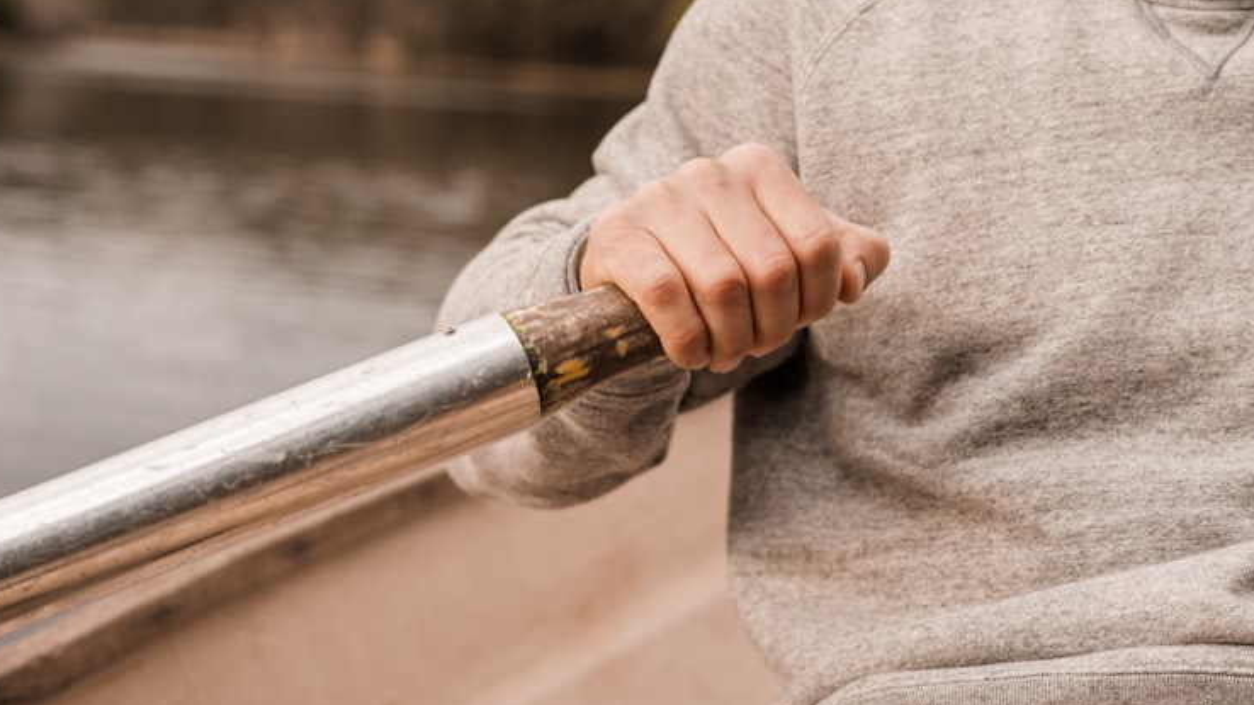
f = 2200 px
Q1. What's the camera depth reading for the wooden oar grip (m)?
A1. Approximately 0.987 meters.

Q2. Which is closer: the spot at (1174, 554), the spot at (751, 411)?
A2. The spot at (1174, 554).

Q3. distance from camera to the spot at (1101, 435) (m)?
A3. Approximately 1.105 meters.

